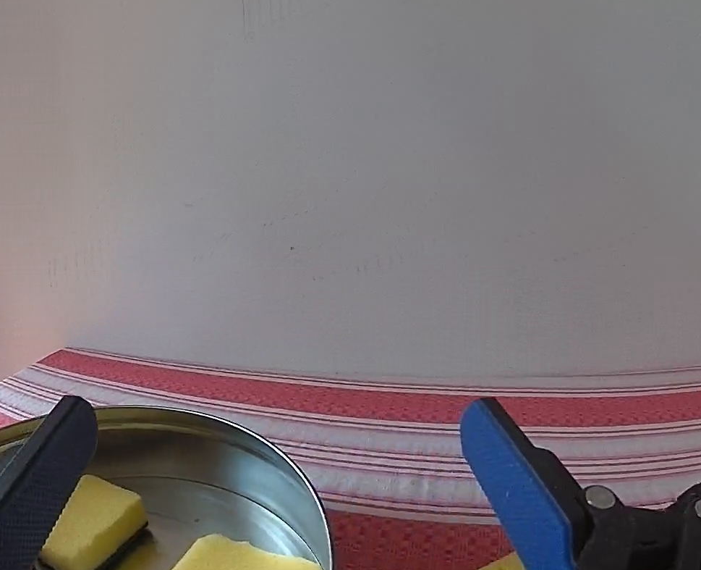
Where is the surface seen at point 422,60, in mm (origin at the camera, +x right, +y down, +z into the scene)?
(65, -182, 334)

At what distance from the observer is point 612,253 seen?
13.38 inches

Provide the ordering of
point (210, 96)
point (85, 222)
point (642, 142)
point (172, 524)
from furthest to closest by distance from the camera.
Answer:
point (85, 222) → point (210, 96) → point (642, 142) → point (172, 524)

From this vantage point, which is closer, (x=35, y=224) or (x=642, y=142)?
(x=642, y=142)

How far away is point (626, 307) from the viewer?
1.144 ft

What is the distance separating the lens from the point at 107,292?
1.548ft

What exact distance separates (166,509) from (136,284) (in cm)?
29.8

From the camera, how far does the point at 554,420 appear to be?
32.7 centimetres

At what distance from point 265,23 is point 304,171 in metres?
0.14

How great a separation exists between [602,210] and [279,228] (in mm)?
289

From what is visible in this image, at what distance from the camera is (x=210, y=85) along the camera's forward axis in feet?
1.24

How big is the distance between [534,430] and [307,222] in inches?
10.32

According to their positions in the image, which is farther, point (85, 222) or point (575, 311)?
point (85, 222)

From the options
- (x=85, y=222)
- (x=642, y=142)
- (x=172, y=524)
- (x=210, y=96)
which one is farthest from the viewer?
(x=85, y=222)

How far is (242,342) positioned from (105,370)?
176mm

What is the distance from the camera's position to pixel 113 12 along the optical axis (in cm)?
37.1

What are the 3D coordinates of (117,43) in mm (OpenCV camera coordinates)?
(-241, -262, 382)

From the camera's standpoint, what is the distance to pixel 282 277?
16.40 inches

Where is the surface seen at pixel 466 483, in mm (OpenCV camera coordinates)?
(81, 130, 271)

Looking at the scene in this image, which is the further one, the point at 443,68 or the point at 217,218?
the point at 217,218

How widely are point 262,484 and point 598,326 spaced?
0.31 metres

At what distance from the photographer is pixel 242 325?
0.44 m

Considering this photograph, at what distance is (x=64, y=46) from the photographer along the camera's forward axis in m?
0.39
